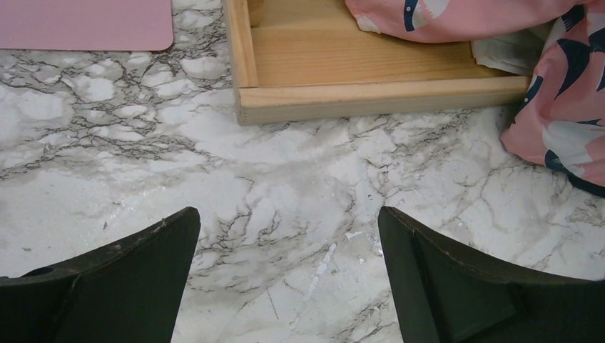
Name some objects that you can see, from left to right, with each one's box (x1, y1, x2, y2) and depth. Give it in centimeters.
1. pink mat: [0, 0, 173, 51]; 26.6 cm
2. wooden tray: [223, 0, 529, 124]; 30.8 cm
3. pink patterned cloth: [345, 0, 605, 196]; 32.4 cm

